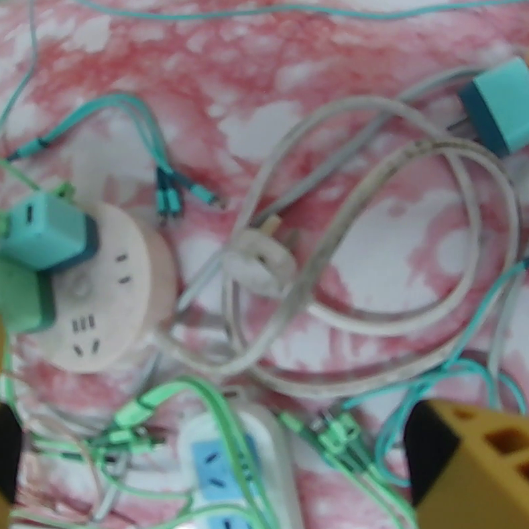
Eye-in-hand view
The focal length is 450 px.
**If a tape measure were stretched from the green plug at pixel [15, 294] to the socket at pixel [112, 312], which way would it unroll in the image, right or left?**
right

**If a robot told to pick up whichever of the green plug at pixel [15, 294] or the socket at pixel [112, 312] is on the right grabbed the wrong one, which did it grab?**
the green plug

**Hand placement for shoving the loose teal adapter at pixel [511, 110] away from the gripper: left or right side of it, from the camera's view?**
left

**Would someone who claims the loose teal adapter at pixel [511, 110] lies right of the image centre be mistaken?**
no

